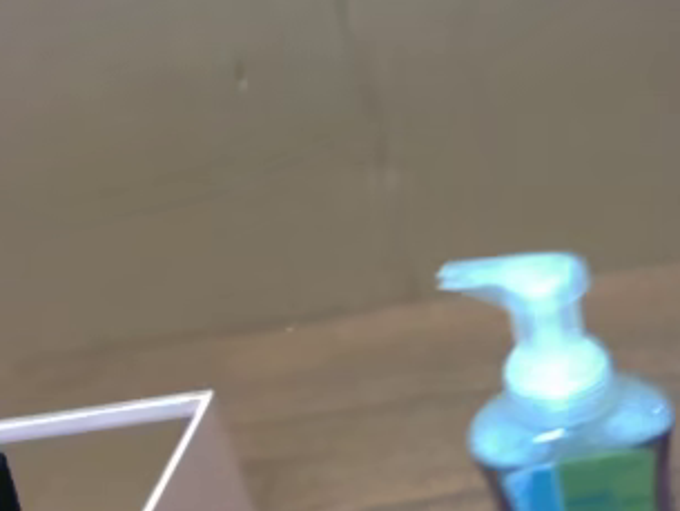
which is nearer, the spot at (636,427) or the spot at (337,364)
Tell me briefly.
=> The closer one is the spot at (636,427).
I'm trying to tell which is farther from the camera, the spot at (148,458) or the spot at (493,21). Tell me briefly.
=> The spot at (493,21).
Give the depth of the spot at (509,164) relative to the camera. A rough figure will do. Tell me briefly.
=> I'd estimate 588 mm.
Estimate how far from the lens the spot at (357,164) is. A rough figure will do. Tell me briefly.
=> Roughly 614 mm.
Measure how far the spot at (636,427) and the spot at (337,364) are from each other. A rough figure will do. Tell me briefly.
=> About 333 mm apart.
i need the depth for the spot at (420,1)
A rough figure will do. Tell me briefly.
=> I'd say 550 mm.
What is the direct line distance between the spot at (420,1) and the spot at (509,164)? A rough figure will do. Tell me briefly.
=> Around 149 mm.
